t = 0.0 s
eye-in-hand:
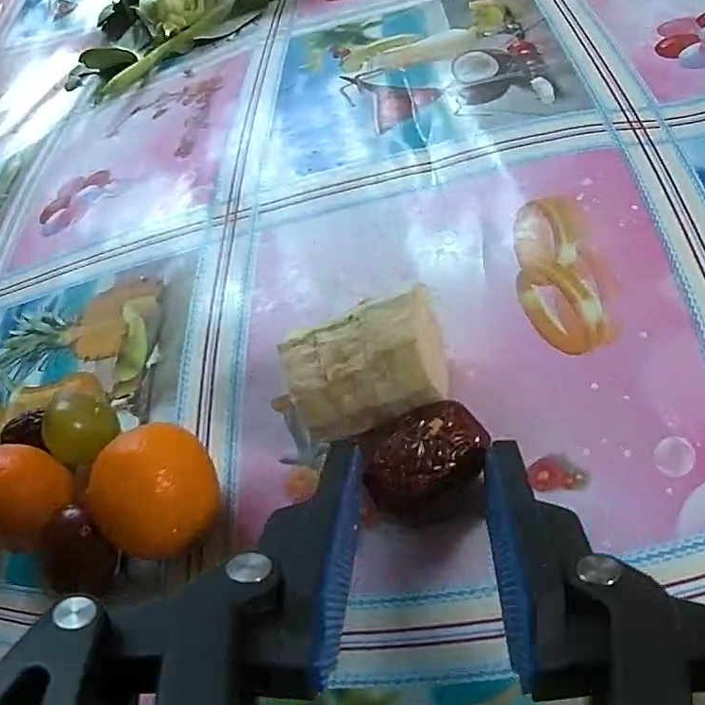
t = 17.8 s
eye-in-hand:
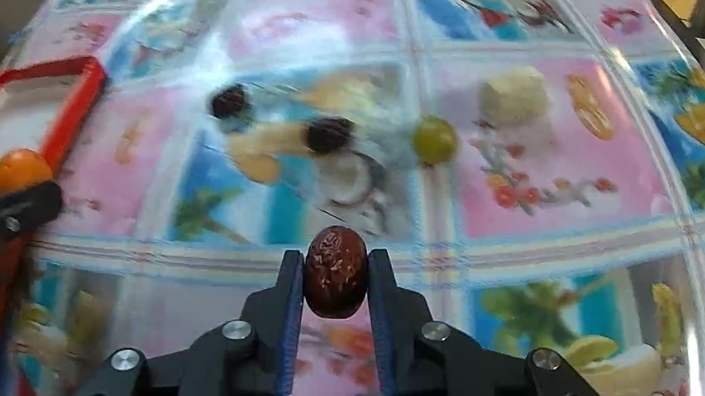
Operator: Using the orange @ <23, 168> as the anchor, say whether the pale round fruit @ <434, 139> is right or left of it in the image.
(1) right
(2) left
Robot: (1) right
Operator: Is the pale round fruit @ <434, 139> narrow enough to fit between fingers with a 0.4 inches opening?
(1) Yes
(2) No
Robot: (2) No
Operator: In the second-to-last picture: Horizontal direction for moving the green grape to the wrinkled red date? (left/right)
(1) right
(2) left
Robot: (1) right
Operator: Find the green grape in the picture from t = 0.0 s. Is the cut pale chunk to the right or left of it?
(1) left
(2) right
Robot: (2) right
